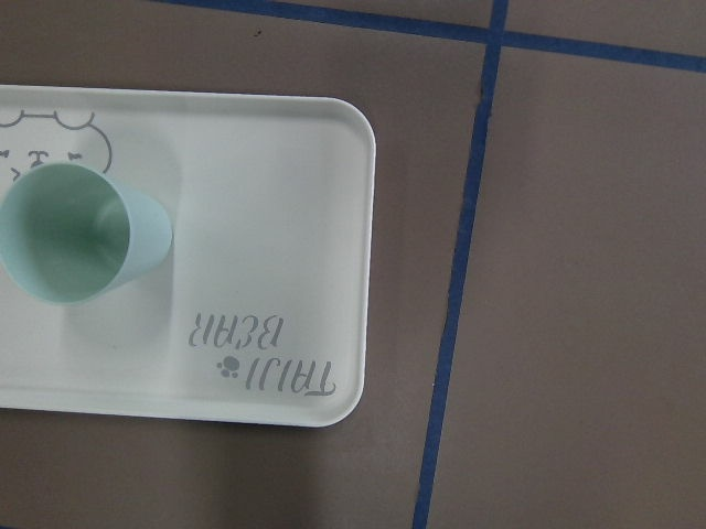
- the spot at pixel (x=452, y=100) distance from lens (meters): 0.345
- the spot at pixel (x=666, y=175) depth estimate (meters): 0.345
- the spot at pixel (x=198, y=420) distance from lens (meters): 0.364
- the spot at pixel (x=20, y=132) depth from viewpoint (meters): 0.352
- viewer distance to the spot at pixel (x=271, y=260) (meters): 0.355
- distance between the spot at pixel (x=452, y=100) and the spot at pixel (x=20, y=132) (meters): 0.298
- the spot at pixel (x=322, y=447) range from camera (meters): 0.364
